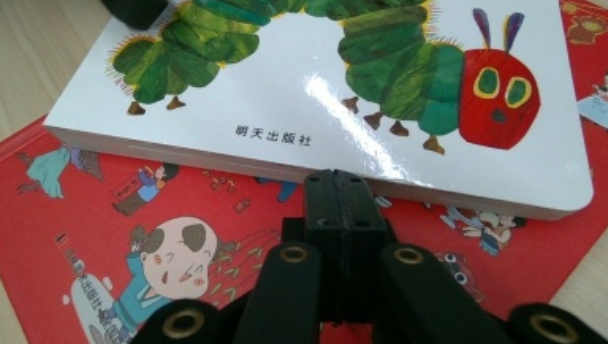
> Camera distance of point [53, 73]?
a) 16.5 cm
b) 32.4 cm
a) 16.5 cm
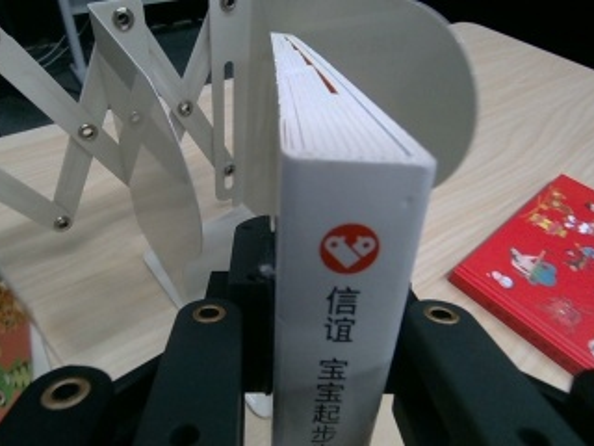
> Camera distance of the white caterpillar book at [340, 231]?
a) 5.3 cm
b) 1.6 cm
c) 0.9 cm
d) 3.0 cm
a) 5.3 cm
